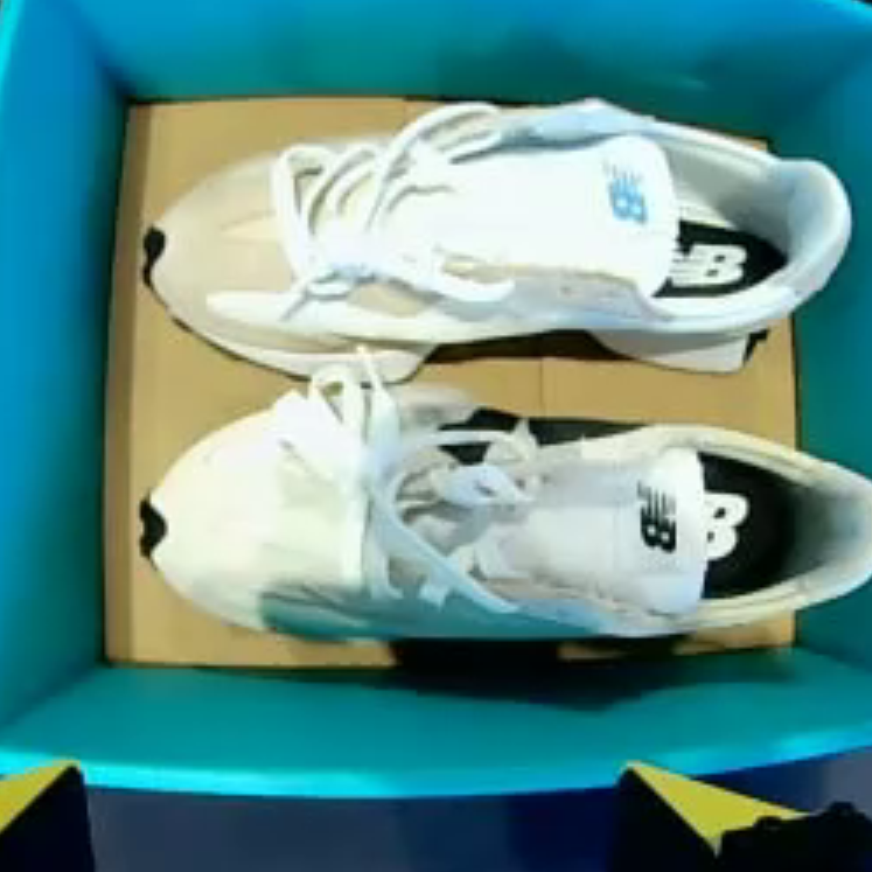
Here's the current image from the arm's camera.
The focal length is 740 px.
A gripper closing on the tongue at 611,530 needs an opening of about 4.3 centimetres.
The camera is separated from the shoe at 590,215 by 23.6 centimetres.
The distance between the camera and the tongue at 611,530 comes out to 23.1 centimetres.
